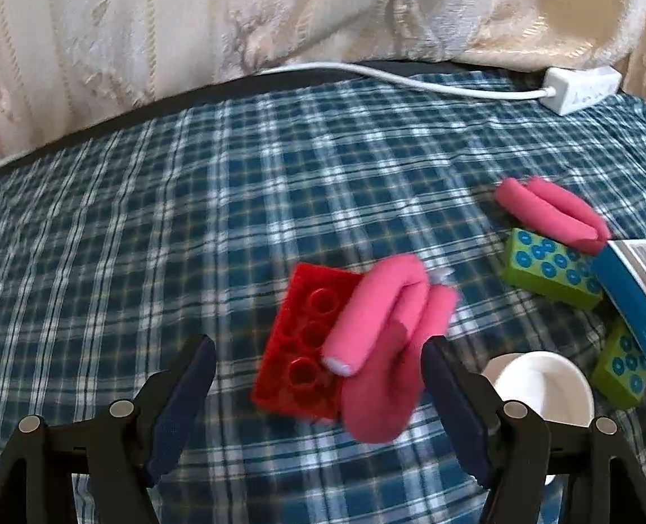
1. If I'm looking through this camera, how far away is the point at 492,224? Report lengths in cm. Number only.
19.0
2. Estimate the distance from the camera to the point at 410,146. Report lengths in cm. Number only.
23.8
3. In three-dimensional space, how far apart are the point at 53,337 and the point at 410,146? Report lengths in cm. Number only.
27.1
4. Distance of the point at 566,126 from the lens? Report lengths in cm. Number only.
26.1
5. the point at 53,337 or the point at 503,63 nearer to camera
point at 53,337
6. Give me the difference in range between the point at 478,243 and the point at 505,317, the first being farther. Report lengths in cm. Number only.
2.8
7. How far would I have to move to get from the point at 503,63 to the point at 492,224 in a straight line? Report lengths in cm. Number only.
23.0
